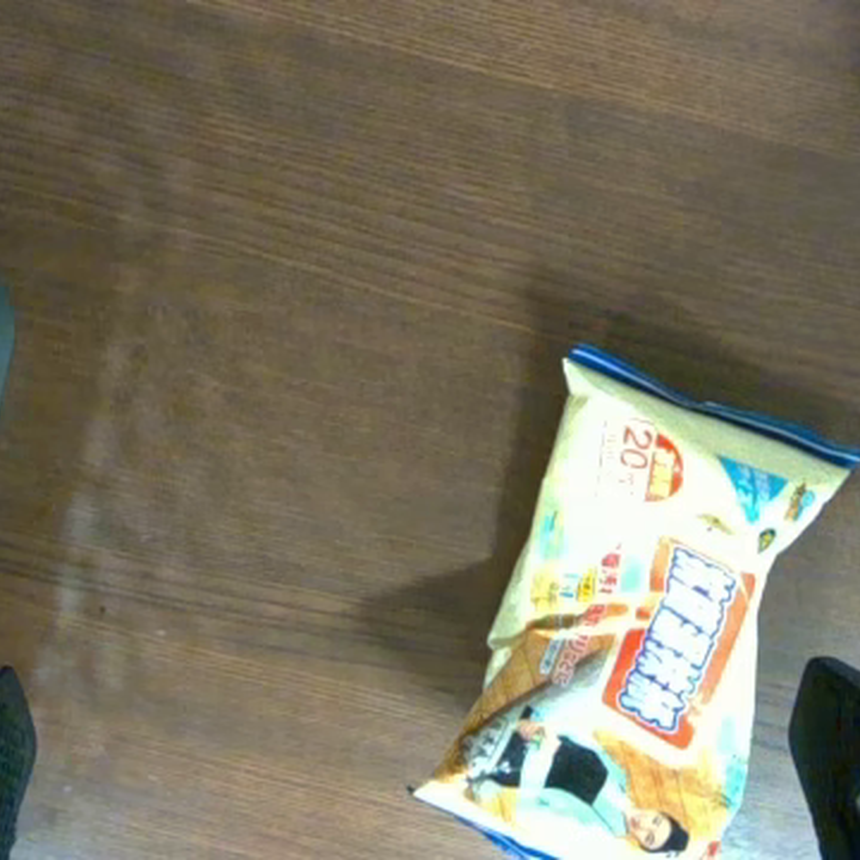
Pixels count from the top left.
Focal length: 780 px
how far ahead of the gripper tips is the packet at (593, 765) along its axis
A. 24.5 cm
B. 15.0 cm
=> B. 15.0 cm
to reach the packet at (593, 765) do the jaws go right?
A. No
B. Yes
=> B. Yes
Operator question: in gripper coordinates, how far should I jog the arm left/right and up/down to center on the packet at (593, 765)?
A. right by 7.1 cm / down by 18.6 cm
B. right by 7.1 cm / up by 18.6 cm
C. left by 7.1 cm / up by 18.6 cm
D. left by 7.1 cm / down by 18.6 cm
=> A. right by 7.1 cm / down by 18.6 cm
